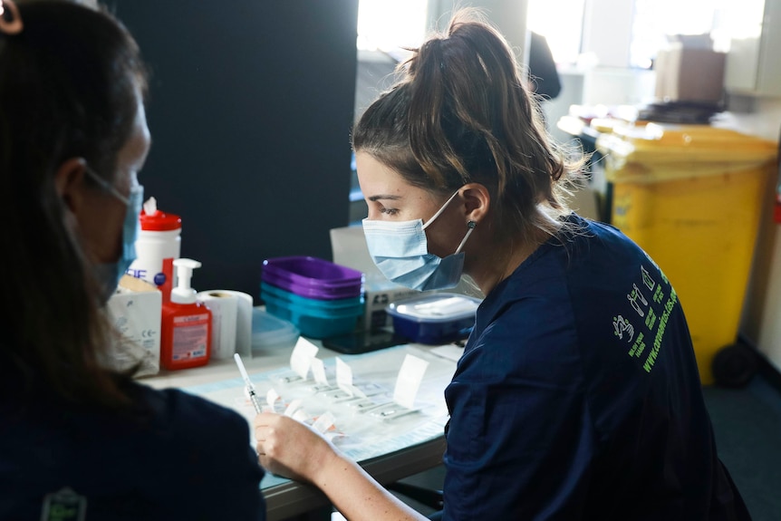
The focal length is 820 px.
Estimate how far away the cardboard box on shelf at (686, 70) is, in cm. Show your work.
Endpoints: (654, 70), (724, 70)
Real size ≈ 32.9 cm
Apparent size = 724 − 654 = 70 px
Distance = focal length × real size ÷ apparent size = 820 × 32.9 ÷ 70 = 385.4 cm
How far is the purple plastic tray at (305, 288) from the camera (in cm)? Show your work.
Endpoints: (263, 283), (361, 285)
Real size ≈ 20.4 cm
Apparent size = √((361 − 263)² + (285 − 283)²) = 98 px
Distance = focal length × real size ÷ apparent size = 820 × 20.4 ÷ 98 = 170.7 cm
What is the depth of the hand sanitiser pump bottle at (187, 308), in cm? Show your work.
Endpoints: (188, 258), (185, 368)
Real size ≈ 20.2 cm
Apparent size = √((188 − 185)² + (368 − 258)²) = 110 px
Distance = focal length × real size ÷ apparent size = 820 × 20.2 ÷ 110 = 150.6 cm
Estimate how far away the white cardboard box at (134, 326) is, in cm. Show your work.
Endpoints: (134, 277), (134, 377)
Real size ≈ 17.3 cm
Apparent size = 377 − 277 = 100 px
Distance = focal length × real size ÷ apparent size = 820 × 17.3 ÷ 100 = 141.9 cm
